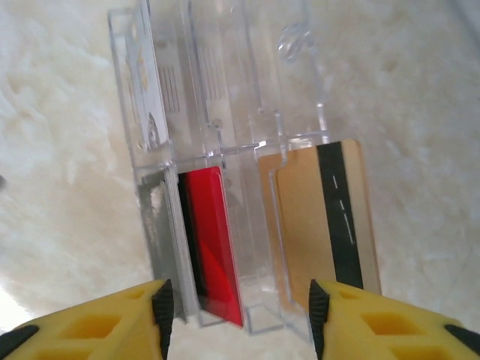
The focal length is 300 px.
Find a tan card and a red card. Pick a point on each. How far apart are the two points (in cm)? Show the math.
Tan card: at (315, 226), depth: about 14.0 cm
Red card: at (214, 240), depth: about 15.8 cm
Gap in the image plane: about 5.1 cm
Depth gap = 15.8 - 14.0 = 1.8 cm
Distance = sqrt(gap in the image plane^2 + depth gap^2) = sqrt(5.1^2 + 1.8^2) = 5.4 cm
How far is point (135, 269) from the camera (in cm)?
21.2
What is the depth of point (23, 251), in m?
0.197
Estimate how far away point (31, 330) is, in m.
0.062
